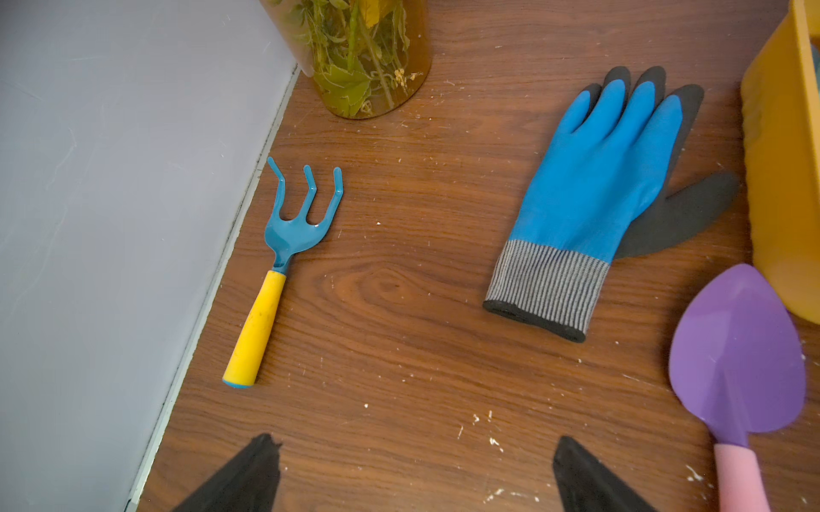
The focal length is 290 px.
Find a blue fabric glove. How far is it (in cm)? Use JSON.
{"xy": [599, 178], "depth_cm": 23.9}
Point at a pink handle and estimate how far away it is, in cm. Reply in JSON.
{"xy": [739, 470], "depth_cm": 17.0}
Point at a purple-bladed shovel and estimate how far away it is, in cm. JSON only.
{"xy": [736, 358], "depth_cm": 19.3}
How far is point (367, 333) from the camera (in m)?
0.262
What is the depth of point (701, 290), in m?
0.215
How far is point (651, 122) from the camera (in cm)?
23.7
